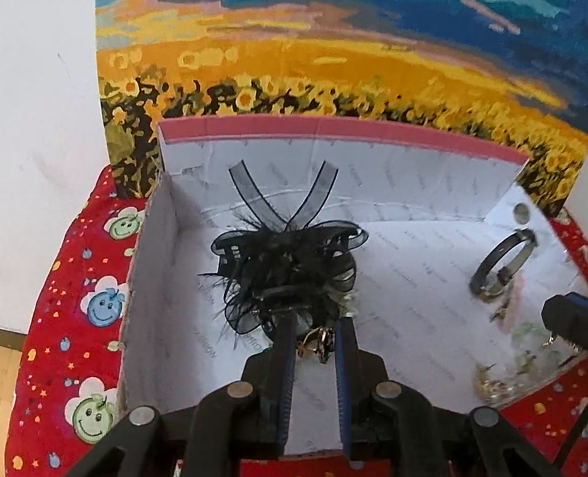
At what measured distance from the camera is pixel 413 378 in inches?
6.24

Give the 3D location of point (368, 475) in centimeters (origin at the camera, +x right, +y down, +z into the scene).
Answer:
(3.5, 11.7, 12.2)

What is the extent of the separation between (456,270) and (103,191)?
308 millimetres

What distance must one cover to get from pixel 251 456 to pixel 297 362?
99mm

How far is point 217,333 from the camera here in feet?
0.560

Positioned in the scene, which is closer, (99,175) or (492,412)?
(492,412)

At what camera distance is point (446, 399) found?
0.149 metres

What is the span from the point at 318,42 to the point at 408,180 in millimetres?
120

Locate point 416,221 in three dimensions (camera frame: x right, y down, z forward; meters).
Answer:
(0.103, -0.015, 0.254)

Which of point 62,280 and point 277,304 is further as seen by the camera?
point 62,280

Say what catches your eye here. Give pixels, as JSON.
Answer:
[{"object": "white wall", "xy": [2, 128]}]

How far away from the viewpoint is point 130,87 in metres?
0.192

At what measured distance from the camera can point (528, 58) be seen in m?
0.185

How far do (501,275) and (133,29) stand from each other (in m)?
0.325

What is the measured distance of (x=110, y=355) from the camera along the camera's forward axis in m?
0.153

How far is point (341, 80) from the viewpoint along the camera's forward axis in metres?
0.206

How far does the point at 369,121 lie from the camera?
0.593 ft

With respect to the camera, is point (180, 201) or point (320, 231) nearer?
point (320, 231)
